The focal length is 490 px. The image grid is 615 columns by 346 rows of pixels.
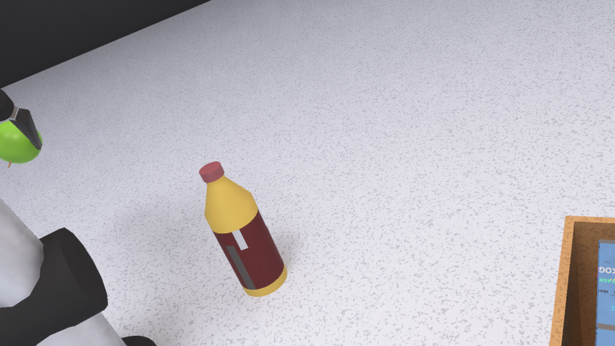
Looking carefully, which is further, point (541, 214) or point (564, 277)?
point (541, 214)

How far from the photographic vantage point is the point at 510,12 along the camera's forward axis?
52.42 inches

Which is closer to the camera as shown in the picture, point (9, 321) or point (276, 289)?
point (9, 321)

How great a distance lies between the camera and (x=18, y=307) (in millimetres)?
491

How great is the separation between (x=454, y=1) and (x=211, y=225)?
1.260 meters

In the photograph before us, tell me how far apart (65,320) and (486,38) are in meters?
1.123

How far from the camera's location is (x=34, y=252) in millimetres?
495

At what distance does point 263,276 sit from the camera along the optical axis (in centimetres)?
68.8

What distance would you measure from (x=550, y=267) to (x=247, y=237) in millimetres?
377

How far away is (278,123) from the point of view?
1209mm

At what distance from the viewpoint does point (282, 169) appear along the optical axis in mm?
1002

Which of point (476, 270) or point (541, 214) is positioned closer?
point (476, 270)

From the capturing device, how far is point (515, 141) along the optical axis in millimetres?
824

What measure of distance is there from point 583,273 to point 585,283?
1.2cm

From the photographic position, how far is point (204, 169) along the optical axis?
63.5cm

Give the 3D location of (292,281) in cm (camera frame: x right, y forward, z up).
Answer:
(-2.1, 71.1, -15.7)

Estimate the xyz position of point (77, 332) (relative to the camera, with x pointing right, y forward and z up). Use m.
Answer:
(-0.254, 0.542, -0.176)
